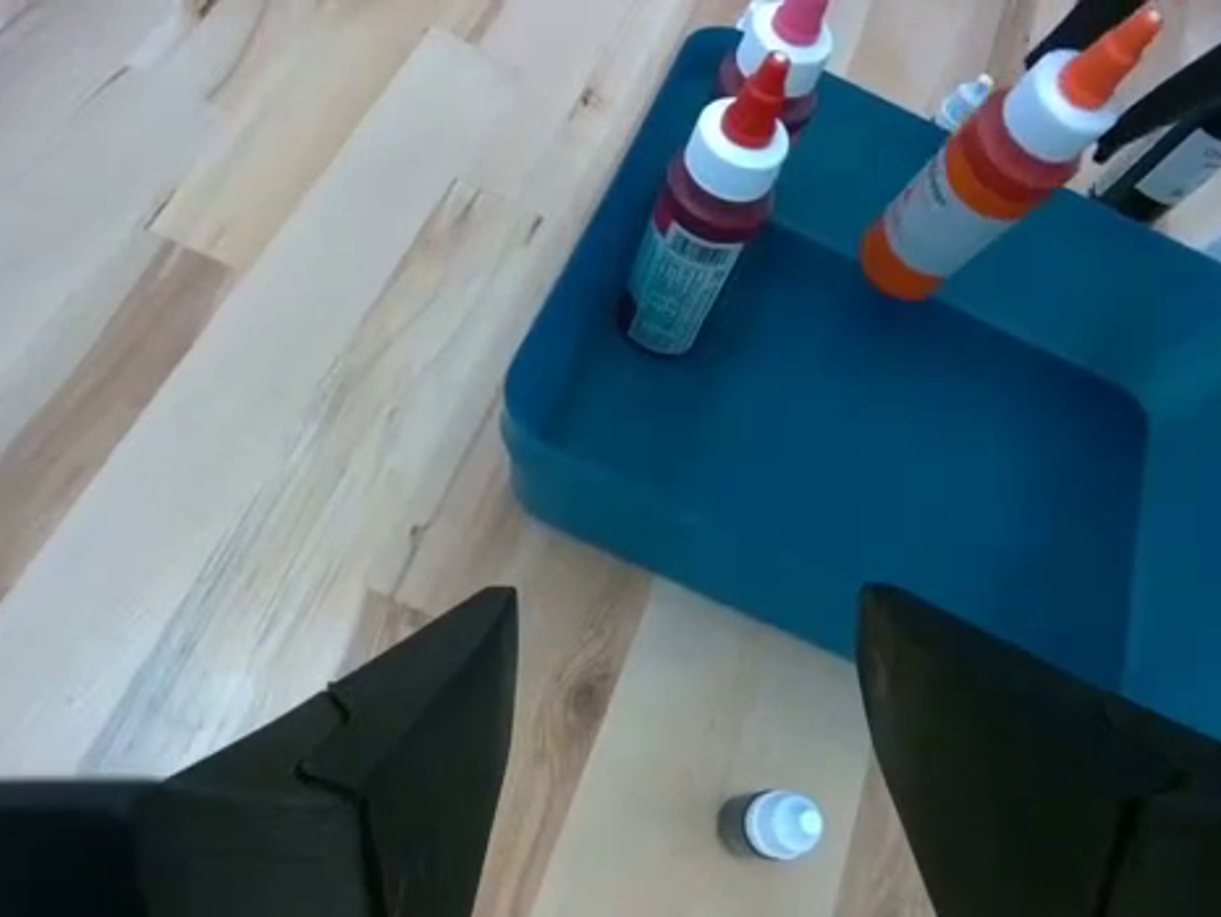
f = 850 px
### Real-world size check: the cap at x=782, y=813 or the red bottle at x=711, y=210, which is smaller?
the cap

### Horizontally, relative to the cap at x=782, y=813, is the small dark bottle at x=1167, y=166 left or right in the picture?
right

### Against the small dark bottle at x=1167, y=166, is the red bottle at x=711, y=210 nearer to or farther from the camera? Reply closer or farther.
closer

